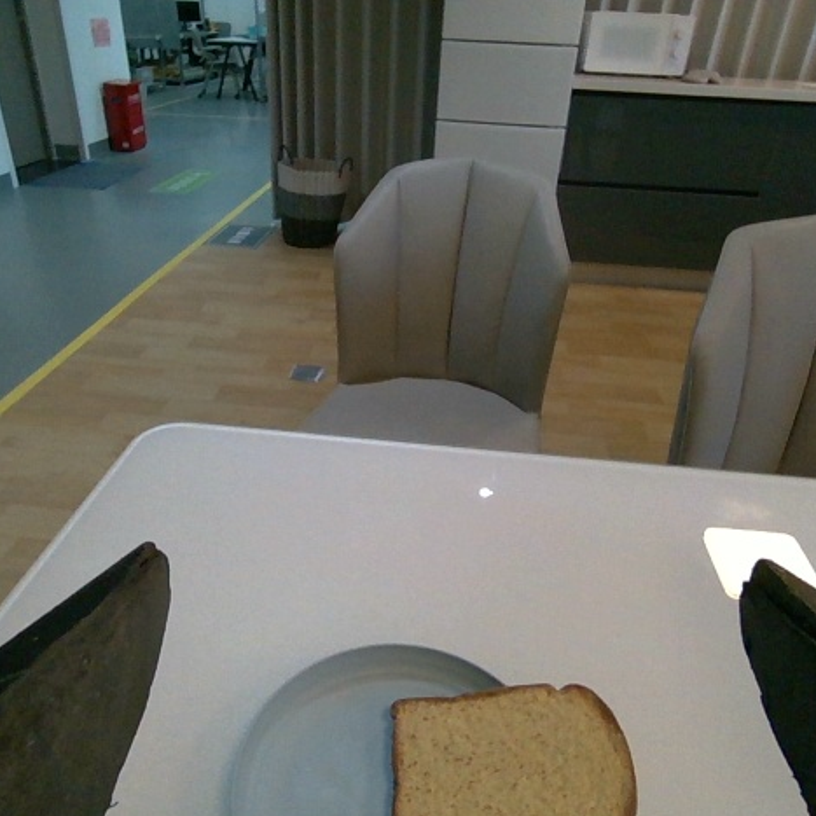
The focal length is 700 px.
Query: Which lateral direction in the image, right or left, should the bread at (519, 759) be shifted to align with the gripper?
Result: Left.
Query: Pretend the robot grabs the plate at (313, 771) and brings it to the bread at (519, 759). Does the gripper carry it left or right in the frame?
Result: Right.
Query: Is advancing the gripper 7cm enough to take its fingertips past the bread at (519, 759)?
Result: Nope.
